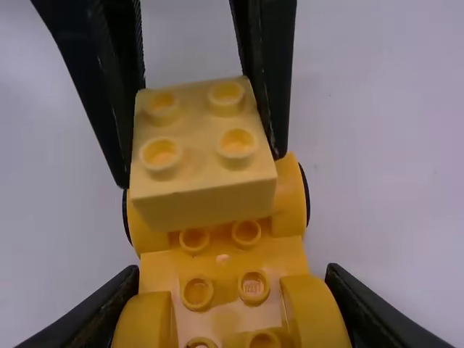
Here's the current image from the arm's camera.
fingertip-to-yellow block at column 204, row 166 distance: 0.048 m.
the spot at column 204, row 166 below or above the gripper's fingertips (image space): Above.
